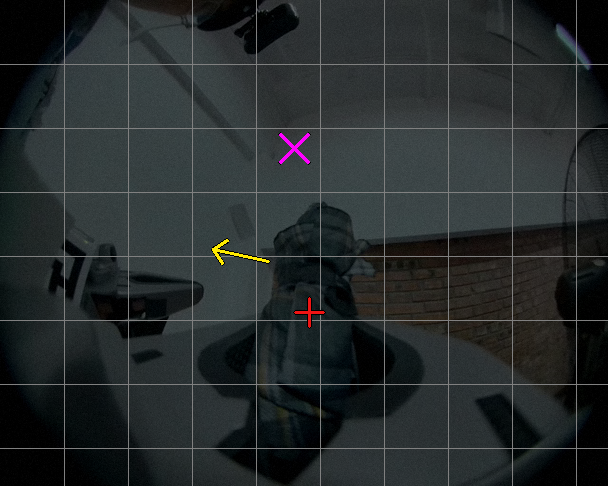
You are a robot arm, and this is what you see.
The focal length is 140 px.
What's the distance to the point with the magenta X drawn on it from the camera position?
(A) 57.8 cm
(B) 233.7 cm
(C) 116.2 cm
(C) 116.2 cm

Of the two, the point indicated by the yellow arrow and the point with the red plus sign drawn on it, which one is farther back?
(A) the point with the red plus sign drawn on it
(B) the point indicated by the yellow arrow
(B) the point indicated by the yellow arrow

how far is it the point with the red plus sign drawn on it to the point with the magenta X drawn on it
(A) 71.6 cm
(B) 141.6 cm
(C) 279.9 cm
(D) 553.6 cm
(B) 141.6 cm

